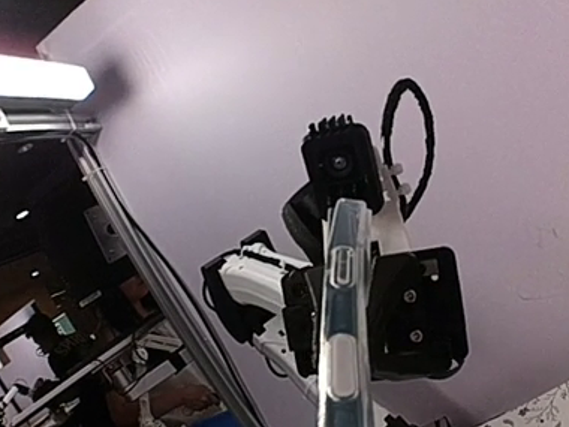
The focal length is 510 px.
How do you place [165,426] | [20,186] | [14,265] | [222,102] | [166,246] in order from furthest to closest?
[14,265], [20,186], [165,426], [166,246], [222,102]

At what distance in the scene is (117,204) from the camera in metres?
0.82

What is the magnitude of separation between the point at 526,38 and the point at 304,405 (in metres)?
0.68

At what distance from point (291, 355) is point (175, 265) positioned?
30.2cm

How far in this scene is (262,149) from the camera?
30.32 inches

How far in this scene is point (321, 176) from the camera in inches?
10.68

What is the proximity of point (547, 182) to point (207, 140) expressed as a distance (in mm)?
520

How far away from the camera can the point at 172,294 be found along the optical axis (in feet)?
2.69

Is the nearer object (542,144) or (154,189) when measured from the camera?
(542,144)

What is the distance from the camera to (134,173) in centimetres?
82.3

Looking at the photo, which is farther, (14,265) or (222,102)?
(14,265)

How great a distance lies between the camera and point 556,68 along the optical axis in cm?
65.7

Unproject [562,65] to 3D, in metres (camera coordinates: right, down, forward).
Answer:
(0.400, -0.228, 0.654)

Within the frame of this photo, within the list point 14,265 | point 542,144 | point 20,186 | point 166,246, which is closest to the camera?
point 542,144

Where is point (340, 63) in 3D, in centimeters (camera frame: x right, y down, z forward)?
(7.9, -22.0, 72.7)

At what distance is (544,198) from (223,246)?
0.50 meters

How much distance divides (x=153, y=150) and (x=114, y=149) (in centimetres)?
7.4

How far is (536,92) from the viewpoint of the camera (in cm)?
67.0

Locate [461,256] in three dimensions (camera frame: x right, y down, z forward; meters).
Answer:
(0.266, 0.063, 0.733)

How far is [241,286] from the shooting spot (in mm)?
572

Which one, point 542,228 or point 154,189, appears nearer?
point 542,228

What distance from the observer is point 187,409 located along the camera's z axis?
48.90 inches

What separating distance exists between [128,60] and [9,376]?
3513 millimetres
